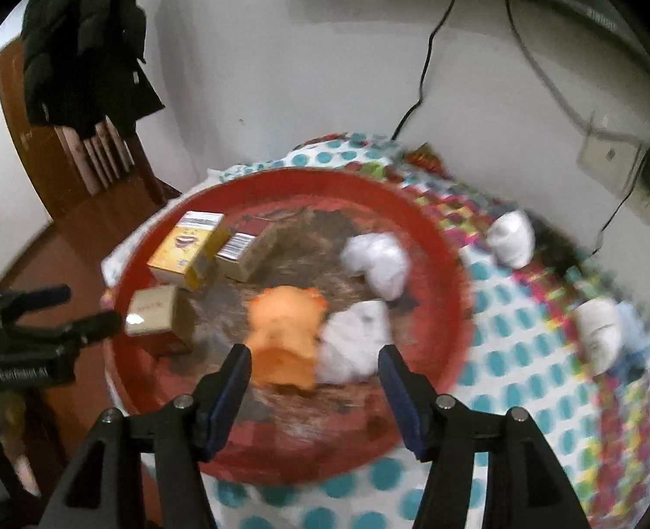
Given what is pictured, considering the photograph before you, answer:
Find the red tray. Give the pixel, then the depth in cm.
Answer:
[445, 255], 22.5 cm

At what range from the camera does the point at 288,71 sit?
17.30 inches

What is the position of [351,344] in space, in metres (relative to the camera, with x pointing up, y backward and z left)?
(-0.051, -0.168, -0.017)

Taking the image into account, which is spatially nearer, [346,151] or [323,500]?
[323,500]

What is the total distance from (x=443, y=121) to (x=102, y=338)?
46.7cm

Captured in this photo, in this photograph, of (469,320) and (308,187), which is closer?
(469,320)

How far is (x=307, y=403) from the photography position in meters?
0.169

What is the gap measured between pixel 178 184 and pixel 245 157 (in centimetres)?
81.4

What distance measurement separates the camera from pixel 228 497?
12.0 cm

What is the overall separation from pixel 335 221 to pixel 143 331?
225mm

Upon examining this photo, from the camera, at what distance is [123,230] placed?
1.444m

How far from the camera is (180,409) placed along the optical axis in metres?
0.064

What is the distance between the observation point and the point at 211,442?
0.192 feet

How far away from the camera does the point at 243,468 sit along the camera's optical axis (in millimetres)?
111

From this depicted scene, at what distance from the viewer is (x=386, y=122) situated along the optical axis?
0.401 meters

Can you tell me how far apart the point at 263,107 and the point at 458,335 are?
0.619 metres

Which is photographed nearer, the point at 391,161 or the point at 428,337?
the point at 428,337

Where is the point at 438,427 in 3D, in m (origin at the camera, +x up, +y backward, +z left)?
(-0.050, -0.066, -0.036)
